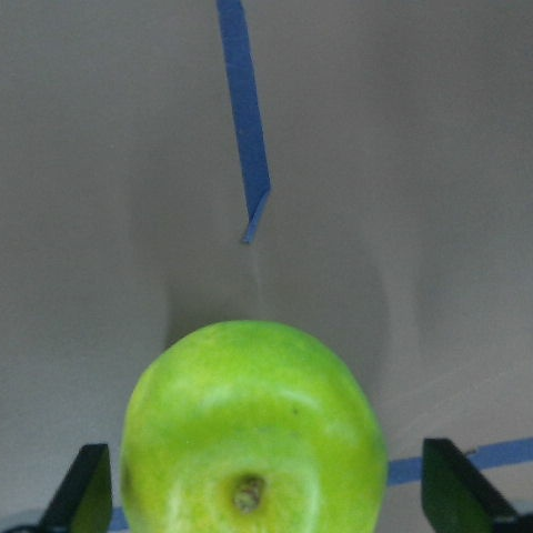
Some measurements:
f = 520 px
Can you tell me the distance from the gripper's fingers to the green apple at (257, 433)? About 2.6 cm.
